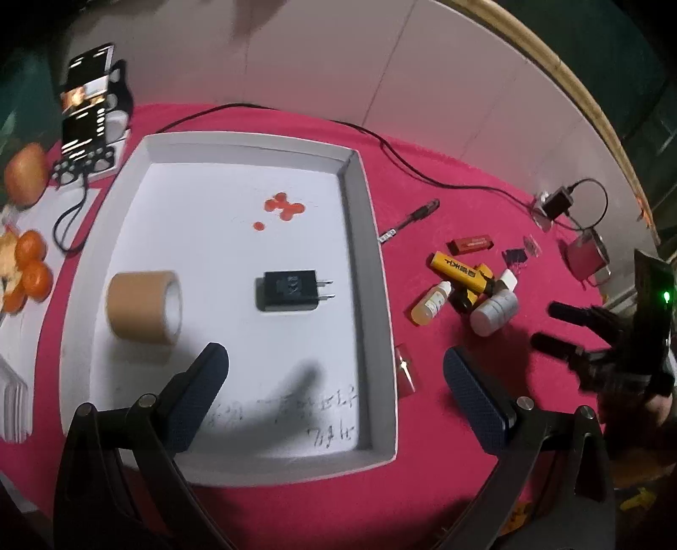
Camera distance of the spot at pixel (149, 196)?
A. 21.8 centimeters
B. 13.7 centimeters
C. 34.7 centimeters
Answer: A.
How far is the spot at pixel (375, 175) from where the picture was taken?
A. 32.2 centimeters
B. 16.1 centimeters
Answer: A.
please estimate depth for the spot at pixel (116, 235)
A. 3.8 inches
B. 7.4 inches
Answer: B.
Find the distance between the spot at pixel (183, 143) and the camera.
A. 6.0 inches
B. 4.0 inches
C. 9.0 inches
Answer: C.
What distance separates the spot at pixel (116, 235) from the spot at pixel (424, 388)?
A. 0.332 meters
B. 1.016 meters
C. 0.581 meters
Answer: A.
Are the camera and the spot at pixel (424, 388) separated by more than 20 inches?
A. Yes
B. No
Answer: B.
